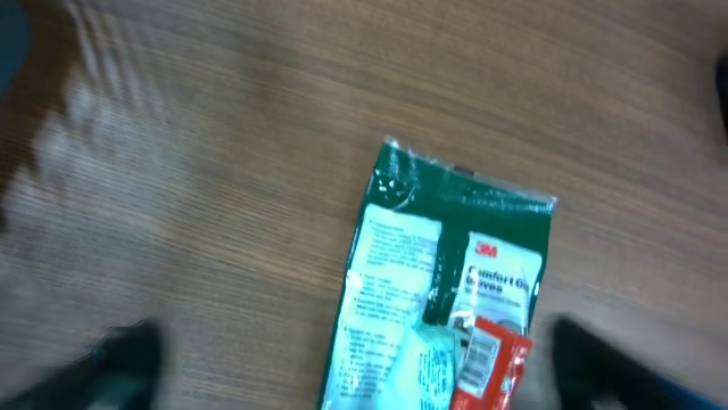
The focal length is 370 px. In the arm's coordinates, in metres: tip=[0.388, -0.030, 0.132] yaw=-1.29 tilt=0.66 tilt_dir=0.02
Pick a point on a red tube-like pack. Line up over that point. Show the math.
Red tube-like pack: pixel (490, 365)
Spot straight below the gripper: (319, 297)
Gap right in the picture: about 0.087 m
Gap up in the picture: about -0.032 m
Picture right, in the arm's axes = (cos(yaw), sin(yaw)) = (cos(-1.29), sin(-1.29)) = (0.277, -0.961)
Picture up, in the arm's axes = (-sin(yaw), cos(yaw)) = (0.961, 0.277)
Move = gap right * picture right + gap up * picture up = 0.087 * (0.277, -0.961) + (-0.032) * (0.961, 0.277) = (-0.007, -0.092) m
Goal = tip + move = (0.388, -0.030) + (-0.007, -0.092) = (0.381, -0.122) m
Distance to move = sqrt((-0.007)^2 + (-0.092)^2) = 0.092 m
Already lined up (within 0.02 m)? 0.092 >= 0.02, so no
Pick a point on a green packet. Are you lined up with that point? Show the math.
Green packet: pixel (445, 273)
Spot straight below the gripper: (319, 297)
Gap right in the picture: about 0.078 m
Gap up in the picture: about 0.016 m
Picture right, in the arm's axes = (cos(yaw), sin(yaw)) = (cos(-1.29), sin(-1.29)) = (0.277, -0.961)
Picture up, in the arm's axes = (-sin(yaw), cos(yaw)) = (0.961, 0.277)
Move = gap right * picture right + gap up * picture up = 0.078 * (0.277, -0.961) + 0.016 * (0.961, 0.277) = (0.037, -0.071) m
Goal = tip + move = (0.388, -0.030) + (0.037, -0.071) = (0.425, -0.101) m
Distance to move = sqrt(0.037^2 + (-0.071)^2) = 0.080 m
Lined up (within 0.02 m)? 0.080 >= 0.02, so no
